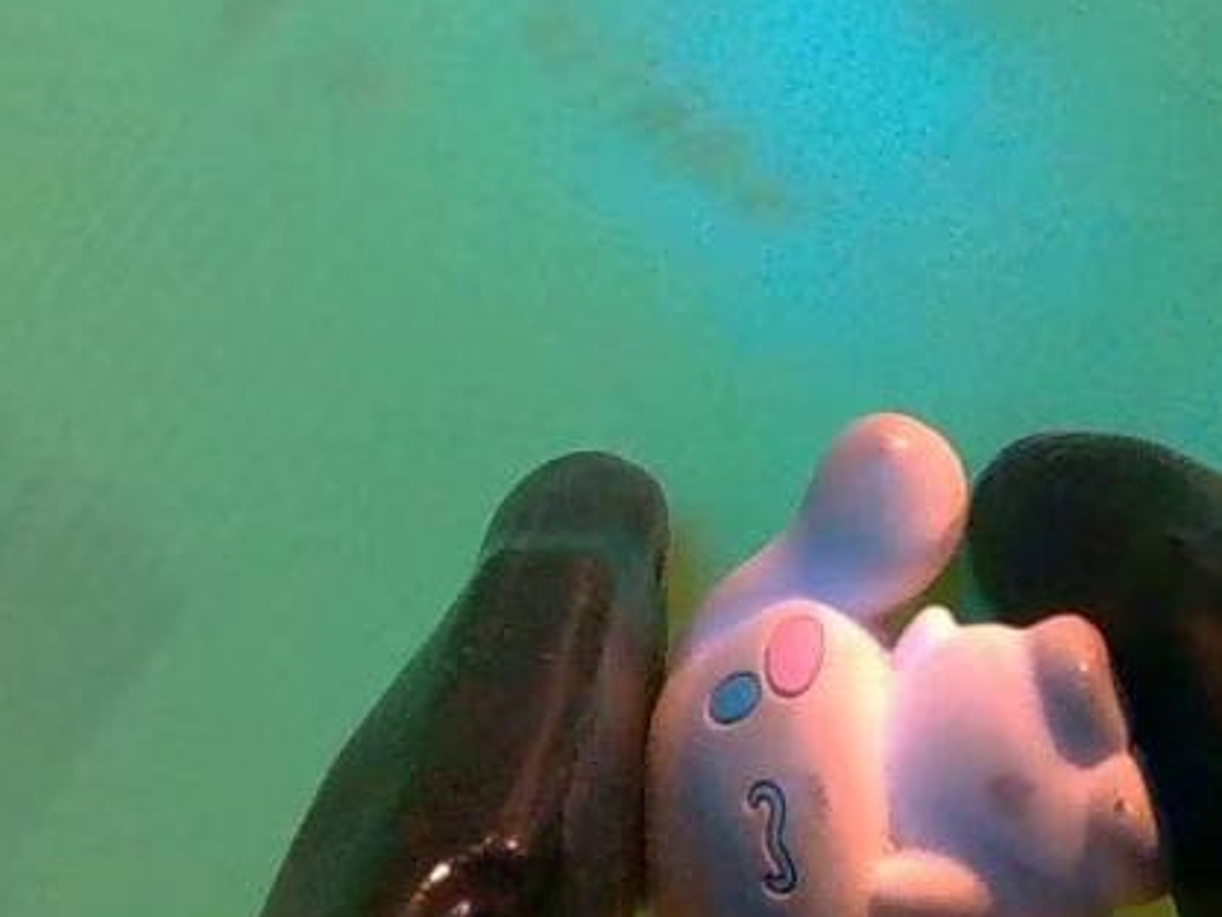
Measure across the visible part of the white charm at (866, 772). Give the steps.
True span ≈ 3.5 cm
Opposite edges: (666, 695), (1158, 885)
Span in the image = √((1158 − 666)² + (885 − 695)²) = 527 px
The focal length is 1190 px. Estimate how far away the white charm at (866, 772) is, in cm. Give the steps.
Distance from the camera = focal length × true span / span in the image = 1190 × 3.5 / 527 = 7.9 cm
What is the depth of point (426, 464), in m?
0.116
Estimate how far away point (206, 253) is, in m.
0.121
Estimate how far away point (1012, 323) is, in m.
0.113
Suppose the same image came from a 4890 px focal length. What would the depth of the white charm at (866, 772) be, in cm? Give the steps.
Distance from the camera = focal length × true span / span in the image = 4890 × 3.5 / 527 = 32.5 cm
